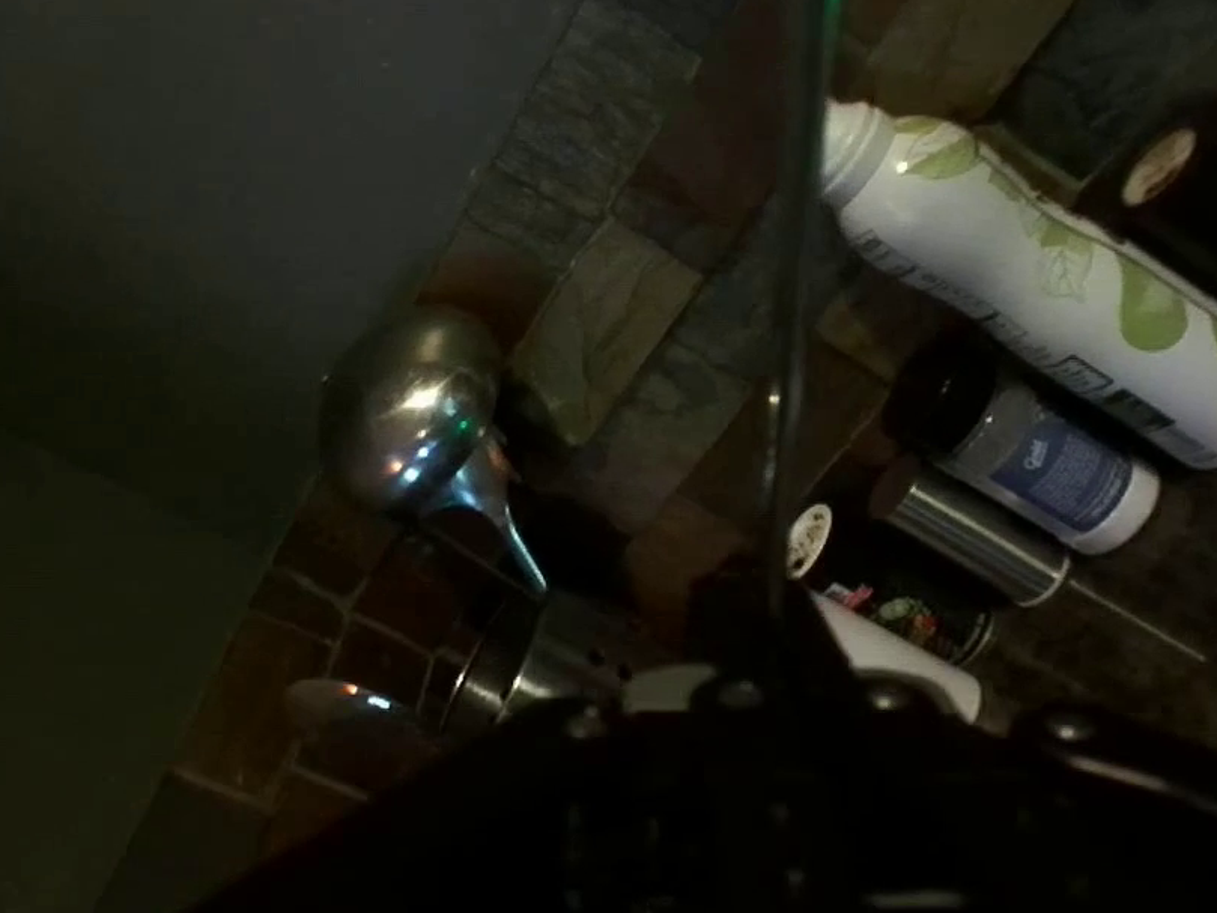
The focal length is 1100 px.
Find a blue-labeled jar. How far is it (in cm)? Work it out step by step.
Location: (966, 414)
Edge pixels: (903, 369), (1143, 524)
Apparent size = √((1143 − 903)² + (524 − 369)²) = 286 px
Actual size ≈ 11.1 cm
Depth = focal length × actual size ÷ apparent size = 1100 × 11.1 ÷ 286 = 42.7 cm
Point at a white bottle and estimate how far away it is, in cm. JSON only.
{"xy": [1094, 312], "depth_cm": 37.8}
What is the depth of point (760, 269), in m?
0.441
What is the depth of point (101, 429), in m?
0.552
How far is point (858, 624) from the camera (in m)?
0.468
